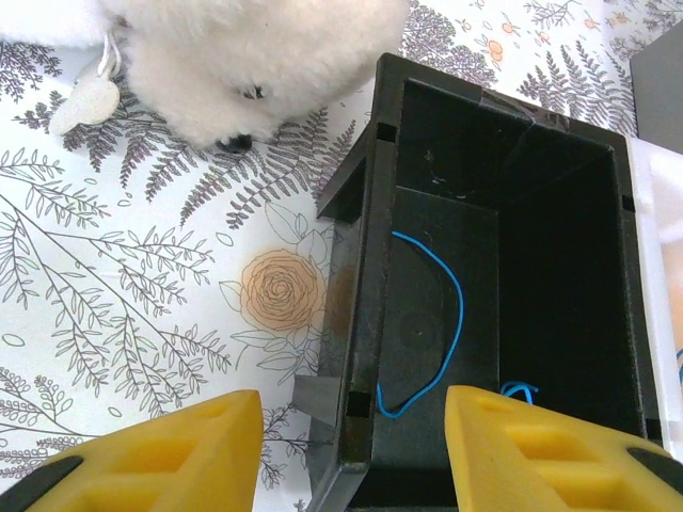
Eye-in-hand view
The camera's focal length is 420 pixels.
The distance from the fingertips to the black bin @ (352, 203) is 11.0 centimetres.
